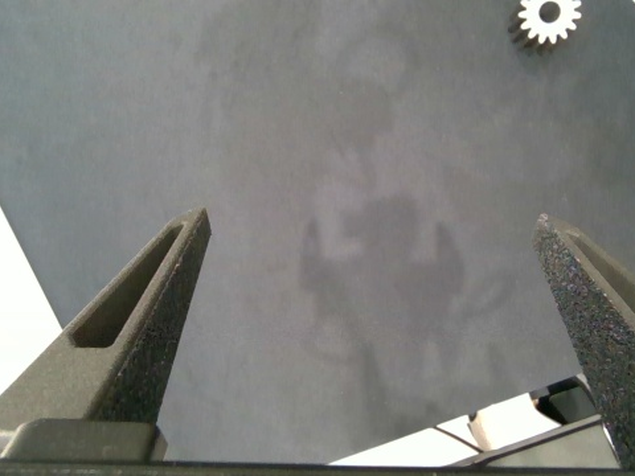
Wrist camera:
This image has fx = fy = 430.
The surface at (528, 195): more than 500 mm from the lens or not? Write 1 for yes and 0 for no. 0
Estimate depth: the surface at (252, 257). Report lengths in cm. 36.3 cm.
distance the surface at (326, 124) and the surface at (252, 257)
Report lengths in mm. 125 mm.
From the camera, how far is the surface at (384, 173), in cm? 34.2 cm.
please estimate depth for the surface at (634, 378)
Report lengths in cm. 7.9 cm.
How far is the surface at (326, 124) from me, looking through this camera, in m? 0.342 m.
